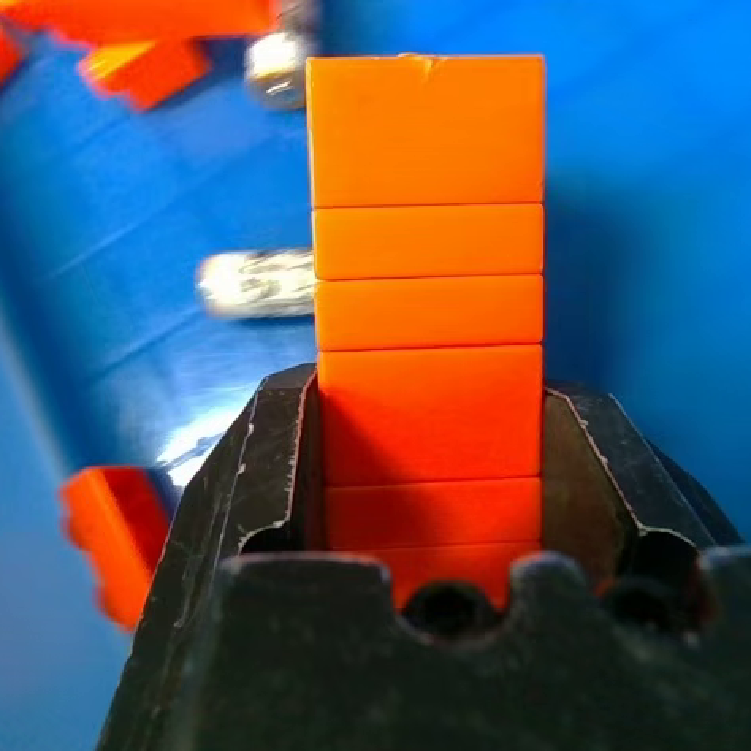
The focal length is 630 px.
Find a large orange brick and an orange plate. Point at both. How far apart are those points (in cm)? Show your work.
Large orange brick: pixel (426, 312), depth ~ 8.9 cm
Orange plate: pixel (409, 130), depth ~ 8.7 cm
Difference across the image ~ 2.5 cm
Depth difference = 8.9 - 8.7 = 0.2 cm
Total distance = sqrt(difference across the image**2 + depth difference**2) = sqrt(2.5**2 + 0.2**2) = 2.5 cm
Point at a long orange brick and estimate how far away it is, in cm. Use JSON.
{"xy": [444, 514], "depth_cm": 9.2}
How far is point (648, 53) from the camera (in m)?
0.12
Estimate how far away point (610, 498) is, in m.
0.07
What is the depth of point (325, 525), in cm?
9.0
